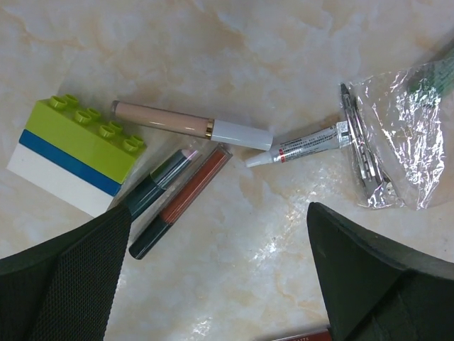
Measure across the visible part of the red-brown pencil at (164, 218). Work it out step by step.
Physical span ≈ 10.3 cm
Opposite edges: (132, 256), (226, 150)
Apparent span = √((226 - 132)² + (256 - 150)²) = 142 px
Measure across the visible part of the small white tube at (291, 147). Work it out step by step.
Physical span ≈ 7.0 cm
Opposite edges: (247, 160), (348, 132)
Apparent span = √((348 - 247)² + (160 - 132)²) = 105 px
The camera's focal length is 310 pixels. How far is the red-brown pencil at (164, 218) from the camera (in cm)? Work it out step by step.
Distance from the camera = focal length · physical span / apparent span = 310 · 10.3 / 142 = 22.5 cm
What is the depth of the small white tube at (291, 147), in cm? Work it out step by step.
Distance from the camera = focal length · physical span / apparent span = 310 · 7.0 / 105 = 20.7 cm
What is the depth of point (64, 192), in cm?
18.7
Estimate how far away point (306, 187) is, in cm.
22.0
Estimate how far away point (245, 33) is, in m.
0.190
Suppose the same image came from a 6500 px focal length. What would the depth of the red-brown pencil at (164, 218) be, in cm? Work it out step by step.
Distance from the camera = focal length · physical span / apparent span = 6500 · 10.3 / 142 = 471.5 cm
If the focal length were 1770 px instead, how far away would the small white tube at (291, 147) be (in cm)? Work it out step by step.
Distance from the camera = focal length · physical span / apparent span = 1770 · 7.0 / 105 = 118.0 cm
